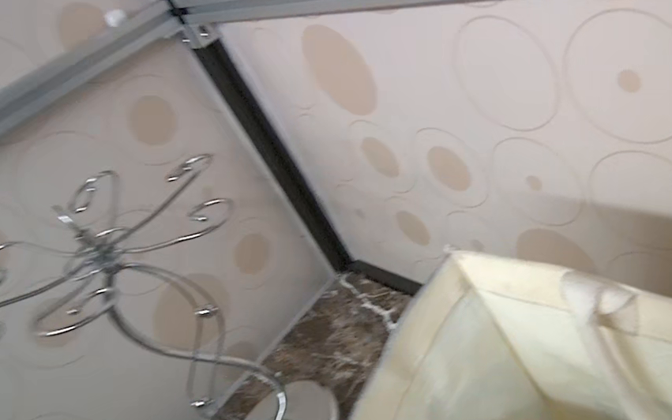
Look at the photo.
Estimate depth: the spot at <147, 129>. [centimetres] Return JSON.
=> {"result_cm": 73.7}
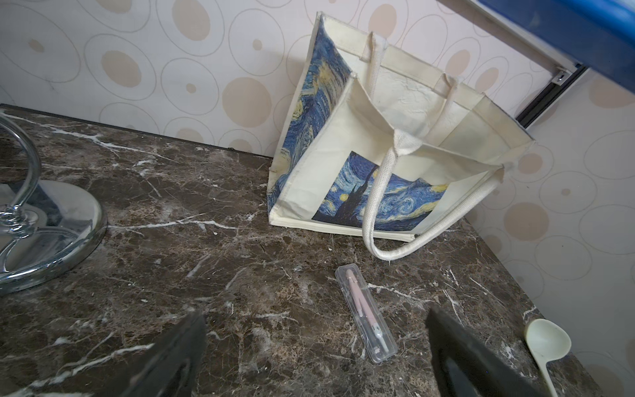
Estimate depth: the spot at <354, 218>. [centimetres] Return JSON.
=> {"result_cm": 38.2}
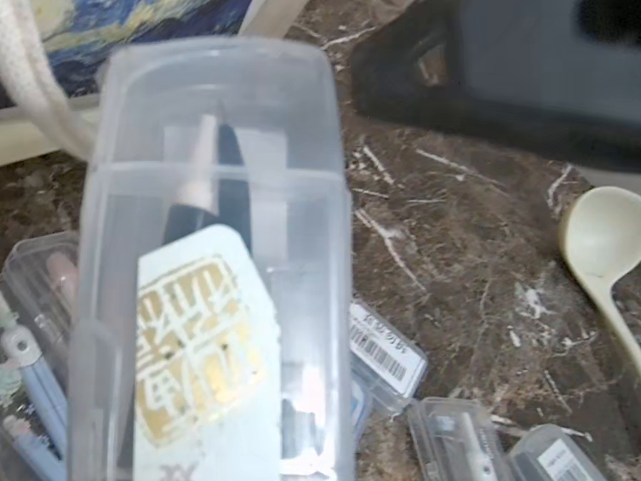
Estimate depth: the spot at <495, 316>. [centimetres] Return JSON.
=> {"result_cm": 41.8}
